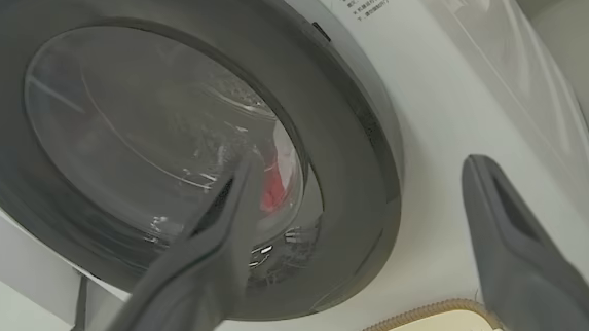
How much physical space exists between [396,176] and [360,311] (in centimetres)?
27.5

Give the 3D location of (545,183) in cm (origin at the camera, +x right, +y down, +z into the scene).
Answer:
(22.2, 1.7, 43.4)

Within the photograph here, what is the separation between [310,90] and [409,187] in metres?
0.159

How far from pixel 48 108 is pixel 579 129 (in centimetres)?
64.7

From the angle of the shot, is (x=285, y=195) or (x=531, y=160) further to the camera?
(x=285, y=195)

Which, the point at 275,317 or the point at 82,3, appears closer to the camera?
the point at 82,3

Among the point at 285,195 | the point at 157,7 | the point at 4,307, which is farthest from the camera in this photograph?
the point at 4,307

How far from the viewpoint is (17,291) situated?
1.663 m

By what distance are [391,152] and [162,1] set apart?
0.690 feet

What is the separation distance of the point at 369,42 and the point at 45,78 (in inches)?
13.36

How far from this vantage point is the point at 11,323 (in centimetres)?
169.7

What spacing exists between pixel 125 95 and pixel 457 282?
0.415m

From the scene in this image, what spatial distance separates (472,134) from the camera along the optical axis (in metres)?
0.420

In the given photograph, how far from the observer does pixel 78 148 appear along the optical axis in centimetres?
60.1

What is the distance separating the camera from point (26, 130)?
0.551m

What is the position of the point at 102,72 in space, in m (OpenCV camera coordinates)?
(-0.195, -0.095, 0.520)

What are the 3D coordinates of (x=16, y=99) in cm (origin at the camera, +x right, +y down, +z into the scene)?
(-27.5, -6.7, 51.7)

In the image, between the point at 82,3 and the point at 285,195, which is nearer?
the point at 82,3

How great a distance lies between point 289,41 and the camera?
13.91 inches

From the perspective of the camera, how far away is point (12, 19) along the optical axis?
42.8 cm

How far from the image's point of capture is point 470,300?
21.58 inches

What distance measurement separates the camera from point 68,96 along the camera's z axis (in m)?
0.554

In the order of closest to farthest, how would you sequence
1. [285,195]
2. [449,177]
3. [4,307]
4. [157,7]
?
[157,7] → [449,177] → [285,195] → [4,307]
